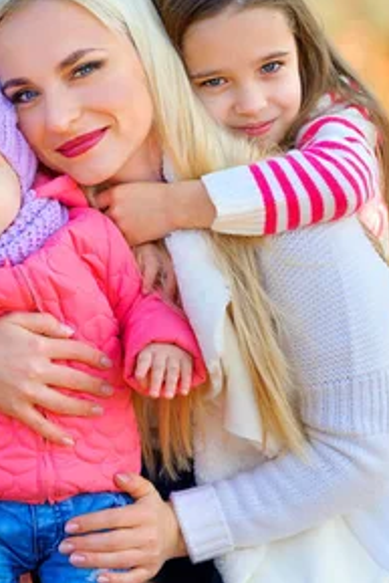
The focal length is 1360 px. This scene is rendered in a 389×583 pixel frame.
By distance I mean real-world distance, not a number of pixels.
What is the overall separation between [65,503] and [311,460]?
432 mm

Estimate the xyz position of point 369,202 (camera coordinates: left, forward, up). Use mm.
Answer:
(-305, 2399, 154)

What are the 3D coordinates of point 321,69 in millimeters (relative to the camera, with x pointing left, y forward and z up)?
(-236, 2574, 414)

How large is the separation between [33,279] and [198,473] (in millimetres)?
490

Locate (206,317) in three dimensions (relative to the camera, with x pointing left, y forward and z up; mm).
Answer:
(-20, 2242, -43)

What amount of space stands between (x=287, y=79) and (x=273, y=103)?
52 millimetres

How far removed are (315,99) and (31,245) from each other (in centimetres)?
64

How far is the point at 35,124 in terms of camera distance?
2.29m

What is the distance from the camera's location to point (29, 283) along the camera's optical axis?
87.4 inches

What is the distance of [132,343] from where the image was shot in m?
2.21

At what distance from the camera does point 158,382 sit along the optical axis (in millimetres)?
2187

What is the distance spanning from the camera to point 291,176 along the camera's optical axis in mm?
2213

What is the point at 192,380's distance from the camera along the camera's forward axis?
7.47 ft

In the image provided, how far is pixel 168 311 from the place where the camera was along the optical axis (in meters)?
2.26

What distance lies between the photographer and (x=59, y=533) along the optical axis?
2.21 metres

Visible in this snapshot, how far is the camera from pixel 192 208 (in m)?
2.27

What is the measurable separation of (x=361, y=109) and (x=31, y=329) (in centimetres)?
73

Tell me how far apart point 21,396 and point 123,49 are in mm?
612
